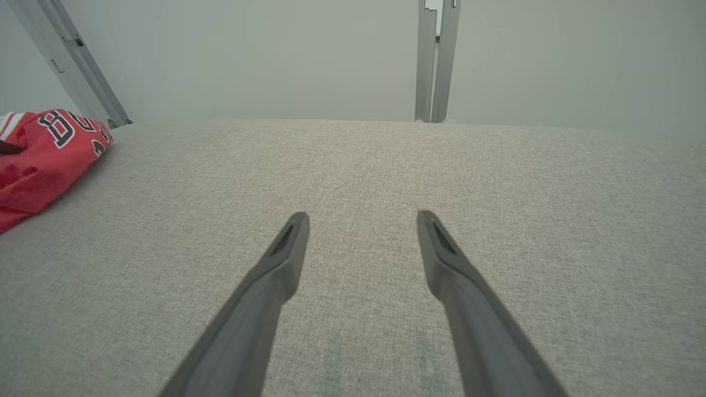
So how far away from us is the spot at <307, 306> in this picture?
A) 0.09 m
B) 0.17 m
=> B) 0.17 m
What's the distance from my viewpoint to the spot at <554, 183>?
A) 0.46 m
B) 0.24 m
=> B) 0.24 m
Next, the distance between the spot at <391, 323> and the spot at <310, 145>.
A) 0.23 m
B) 0.15 m
=> A) 0.23 m
camera to the spot at <266, 184> distance pls
A) 0.93 m
B) 0.62 m
C) 0.41 m
D) 0.27 m
=> D) 0.27 m
How far into the scene is the spot at <391, 323>, counting from the camera?
A) 0.09 m
B) 0.26 m
C) 0.43 m
D) 0.16 m
=> D) 0.16 m
